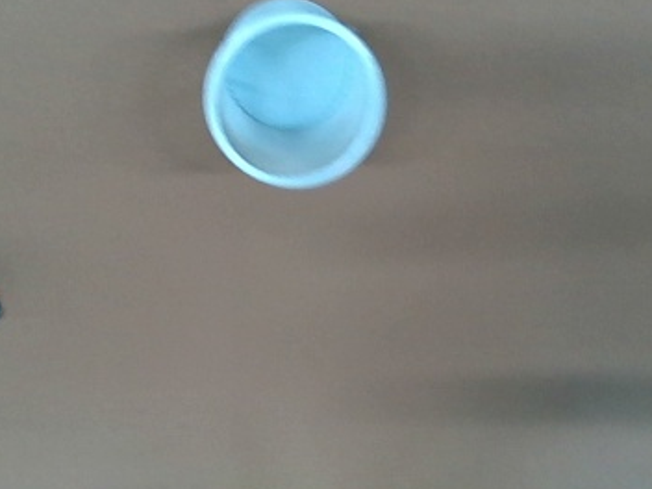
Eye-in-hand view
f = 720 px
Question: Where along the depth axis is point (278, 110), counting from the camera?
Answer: Close to 46.4 cm.

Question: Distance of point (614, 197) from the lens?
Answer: 51.3 cm or so.

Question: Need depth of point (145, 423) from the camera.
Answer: 56.4 cm or so.

